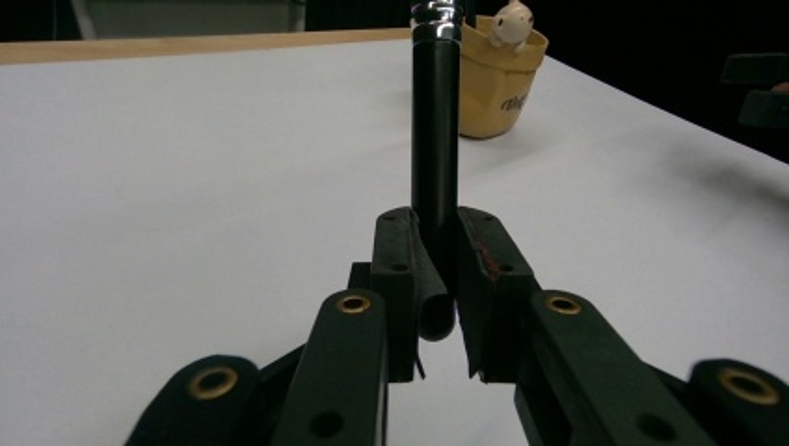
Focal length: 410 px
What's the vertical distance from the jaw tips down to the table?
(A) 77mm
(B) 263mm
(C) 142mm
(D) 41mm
A
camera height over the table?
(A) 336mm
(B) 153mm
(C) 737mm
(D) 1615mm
B
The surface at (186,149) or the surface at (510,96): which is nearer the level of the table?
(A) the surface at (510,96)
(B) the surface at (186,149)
B
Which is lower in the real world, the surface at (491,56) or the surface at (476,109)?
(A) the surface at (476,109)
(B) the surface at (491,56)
A
